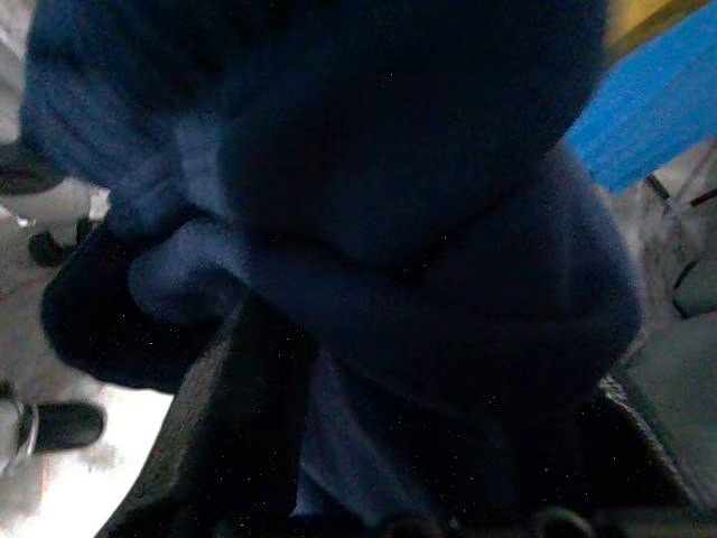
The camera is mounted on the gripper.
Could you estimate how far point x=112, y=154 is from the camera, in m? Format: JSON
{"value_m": 0.092}
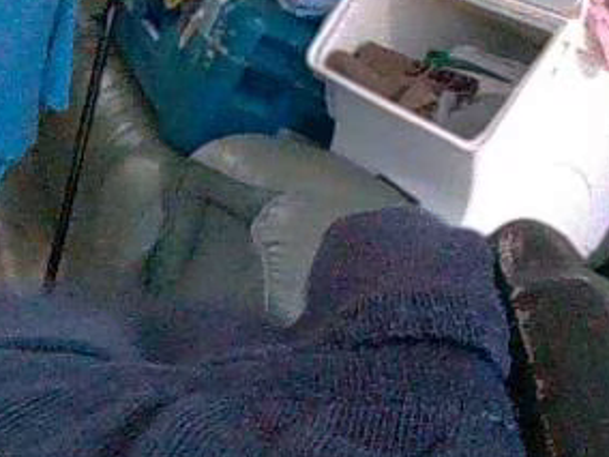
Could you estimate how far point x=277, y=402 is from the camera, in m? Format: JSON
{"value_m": 0.068}
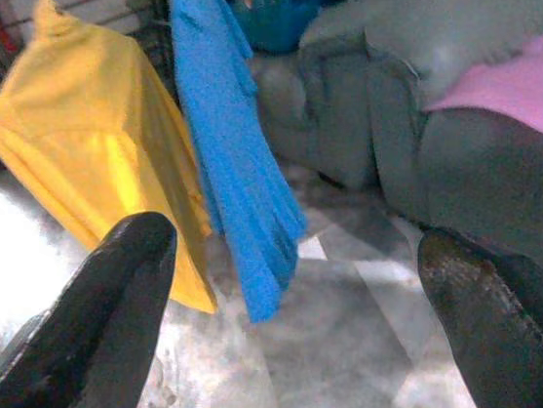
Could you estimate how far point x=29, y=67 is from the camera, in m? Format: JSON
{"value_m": 0.475}
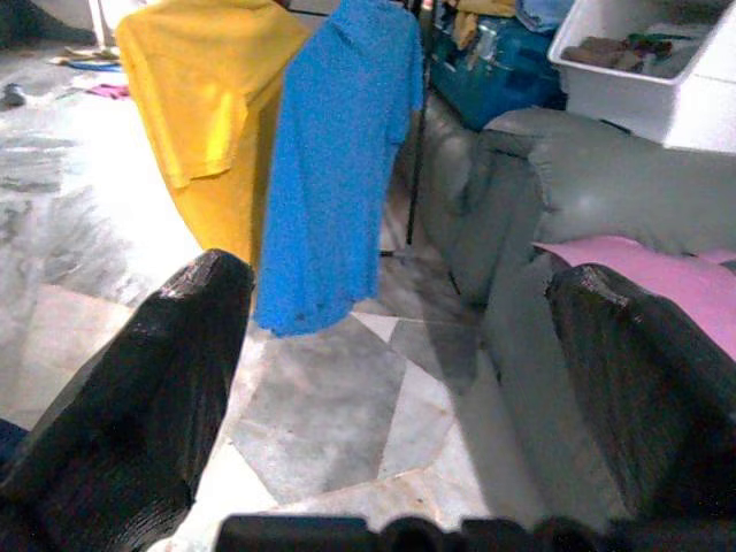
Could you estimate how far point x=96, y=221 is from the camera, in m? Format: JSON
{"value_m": 1.377}
